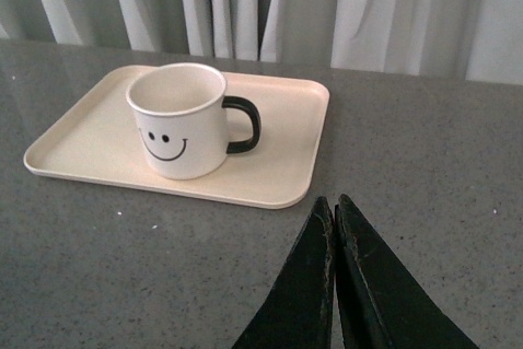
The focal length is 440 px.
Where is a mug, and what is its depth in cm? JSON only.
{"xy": [177, 101], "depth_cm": 46.6}
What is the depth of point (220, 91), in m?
0.42
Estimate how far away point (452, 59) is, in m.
0.61
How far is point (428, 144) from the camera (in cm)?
48.9
